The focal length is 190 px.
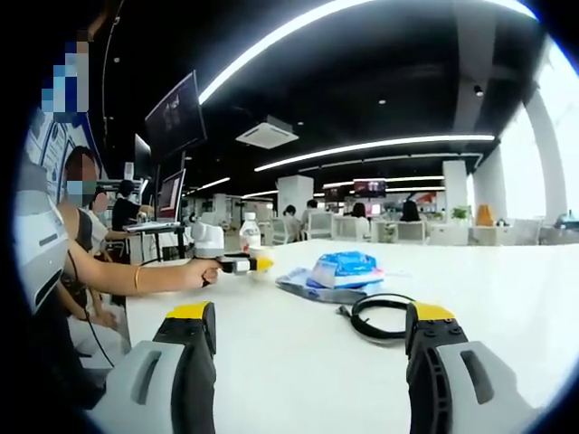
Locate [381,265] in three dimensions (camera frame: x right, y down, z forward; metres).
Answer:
(0.244, 0.153, 0.606)

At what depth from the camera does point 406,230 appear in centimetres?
248.8

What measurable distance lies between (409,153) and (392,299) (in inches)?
220.49

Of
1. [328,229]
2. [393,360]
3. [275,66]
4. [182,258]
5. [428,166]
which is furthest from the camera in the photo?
[428,166]

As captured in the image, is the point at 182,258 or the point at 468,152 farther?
the point at 468,152

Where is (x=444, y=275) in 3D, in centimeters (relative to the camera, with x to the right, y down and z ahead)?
(38.1, 15.5, 42.7)

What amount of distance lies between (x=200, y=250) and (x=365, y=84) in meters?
2.984

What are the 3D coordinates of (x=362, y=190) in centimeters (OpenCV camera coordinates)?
(103.8, -58.0, 362.0)

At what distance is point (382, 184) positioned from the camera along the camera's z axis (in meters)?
3.486

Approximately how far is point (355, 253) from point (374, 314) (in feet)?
0.510

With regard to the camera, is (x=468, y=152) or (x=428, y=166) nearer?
(x=468, y=152)

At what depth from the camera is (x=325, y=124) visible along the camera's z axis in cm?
360.0

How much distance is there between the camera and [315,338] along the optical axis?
23.0 centimetres

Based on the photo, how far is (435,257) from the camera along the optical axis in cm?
64.9

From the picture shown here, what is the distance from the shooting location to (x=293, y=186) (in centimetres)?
539.4

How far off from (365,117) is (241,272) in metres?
3.702

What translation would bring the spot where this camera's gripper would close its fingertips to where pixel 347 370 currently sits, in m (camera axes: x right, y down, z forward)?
(0.031, 0.109, 0.033)

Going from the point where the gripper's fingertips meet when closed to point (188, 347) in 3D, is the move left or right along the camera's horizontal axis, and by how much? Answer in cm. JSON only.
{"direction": "left", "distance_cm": 6.3}

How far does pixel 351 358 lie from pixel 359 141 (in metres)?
4.791

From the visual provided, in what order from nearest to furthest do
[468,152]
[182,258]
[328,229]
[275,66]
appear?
[182,258], [275,66], [328,229], [468,152]

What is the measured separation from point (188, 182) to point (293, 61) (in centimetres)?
460.6

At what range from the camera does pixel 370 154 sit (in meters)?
5.047

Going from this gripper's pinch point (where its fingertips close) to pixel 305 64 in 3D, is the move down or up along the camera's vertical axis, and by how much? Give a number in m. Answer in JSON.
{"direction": "up", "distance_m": 2.076}

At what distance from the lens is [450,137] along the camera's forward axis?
306.2 centimetres

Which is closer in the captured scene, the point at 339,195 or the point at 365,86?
the point at 365,86

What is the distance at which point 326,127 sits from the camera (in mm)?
3708

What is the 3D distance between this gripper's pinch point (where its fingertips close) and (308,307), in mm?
228
